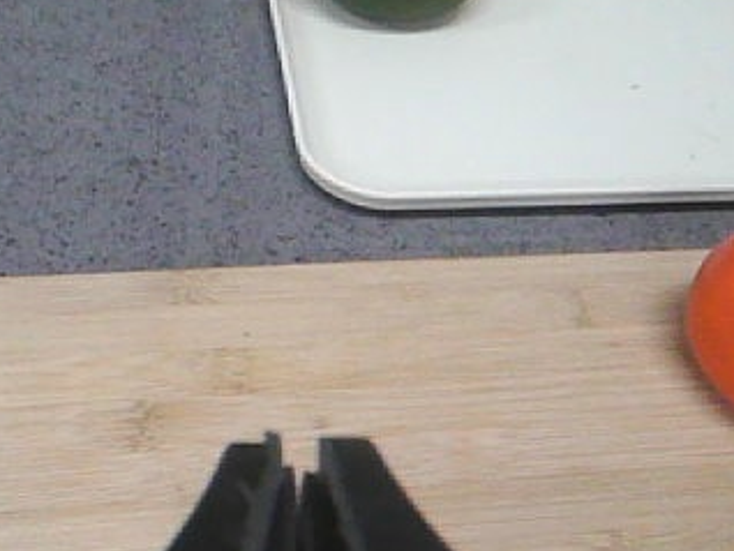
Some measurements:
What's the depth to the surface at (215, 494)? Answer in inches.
4.2
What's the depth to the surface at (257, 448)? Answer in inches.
4.7
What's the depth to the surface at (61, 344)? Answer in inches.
14.0
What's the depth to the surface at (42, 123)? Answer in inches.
17.6
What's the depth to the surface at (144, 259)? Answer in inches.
15.9
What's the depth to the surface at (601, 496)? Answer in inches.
13.8
